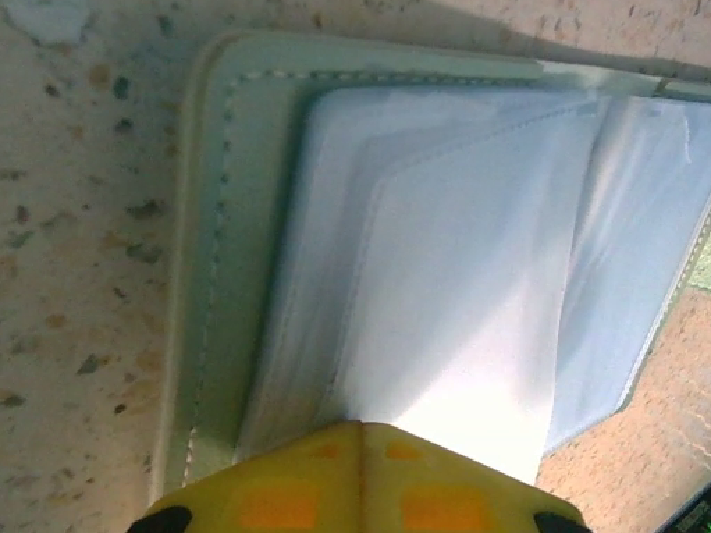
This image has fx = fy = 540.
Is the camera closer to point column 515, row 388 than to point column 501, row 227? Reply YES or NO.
NO
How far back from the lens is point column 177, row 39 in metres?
0.055
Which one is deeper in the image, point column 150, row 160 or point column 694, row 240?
point column 694, row 240
